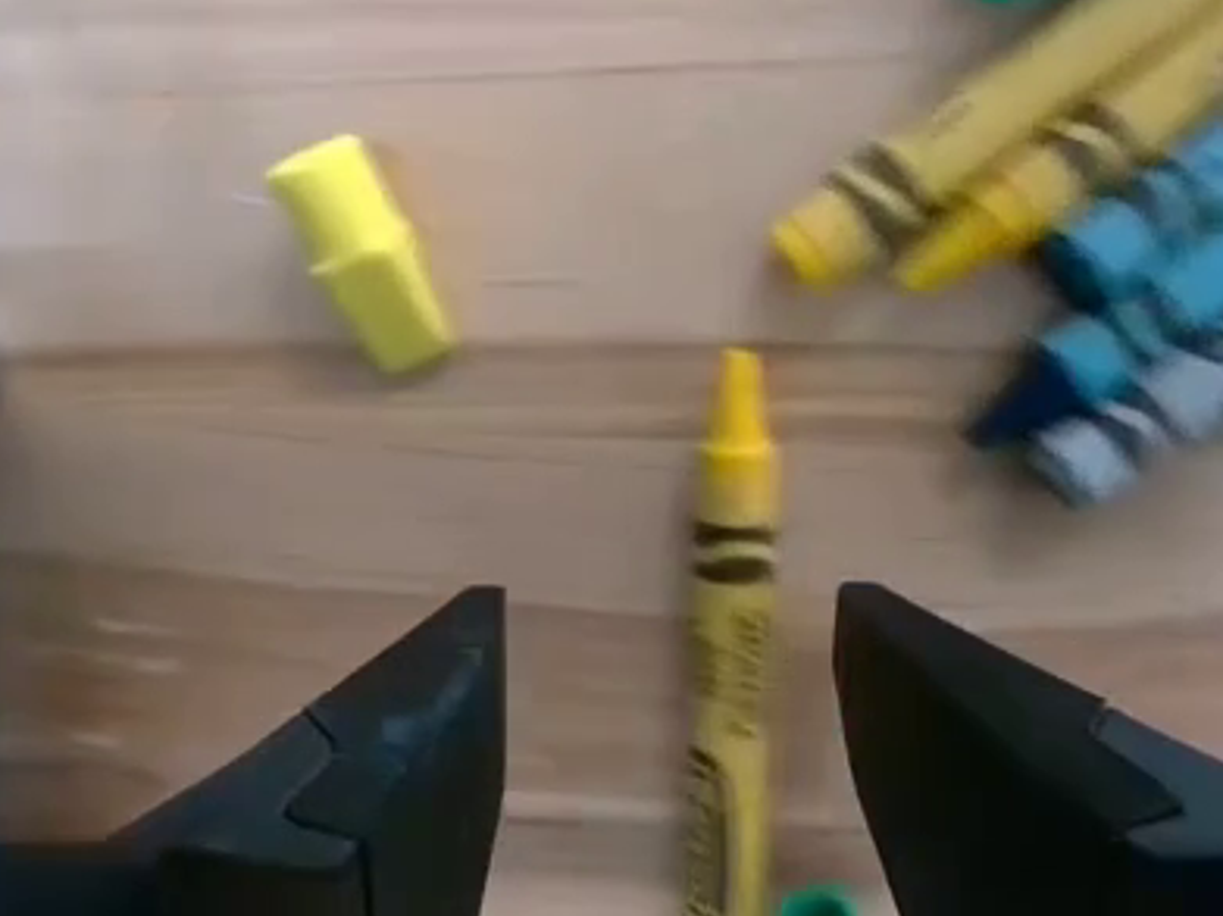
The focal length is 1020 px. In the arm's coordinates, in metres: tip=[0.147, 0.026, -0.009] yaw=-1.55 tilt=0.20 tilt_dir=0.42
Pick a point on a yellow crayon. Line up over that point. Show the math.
Yellow crayon: at (724, 686)
Where the gripper would land: (682, 632)
Error right in the image ≈ 0.004 m
Error up in the image ≈ -0.006 m
Image right, in the arm's axes = (cos(yaw), sin(yaw)) = (cos(-1.55), sin(-1.55)) = (0.021, -1.000)
Image up, in the arm's axes = (-sin(yaw), cos(yaw)) = (1.000, 0.021)
Move = error right × image right + error up × image up = 0.004 × (0.021, -1.000) + (-0.006) × (1.000, 0.021) = (-0.006, -0.004) m
Target = tip + move = (0.147, 0.026) + (-0.006, -0.004) = (0.141, 0.022) m
Length of the move = √((-0.006)² + (-0.004)²) = 0.007 m
Already lined up (within 0.02 m)? 0.007 < 0.02, so yes
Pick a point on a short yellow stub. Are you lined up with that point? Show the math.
Short yellow stub: at (364, 248)
Where the gripper would land: (682, 632)
Error right in the image ≈ -0.033 m
Error up in the image ≈ 0.042 m
Image right, in the arm's axes = (cos(yaw), sin(yaw)) = (cos(-1.55), sin(-1.55)) = (0.021, -1.000)
Image up, in the arm's axes = (-sin(yaw), cos(yaw)) = (1.000, 0.021)
Move = error right × image right + error up × image up = -0.033 × (0.021, -1.000) + 0.042 × (1.000, 0.021) = (0.041, 0.034) m
Target = tip + move = (0.147, 0.026) + (0.041, 0.034) = (0.188, 0.060) m
Length of the move = √(0.041² + 0.034²) = 0.053 m
Lined up (within 0.02 m)? 0.053 ≥ 0.02, so no
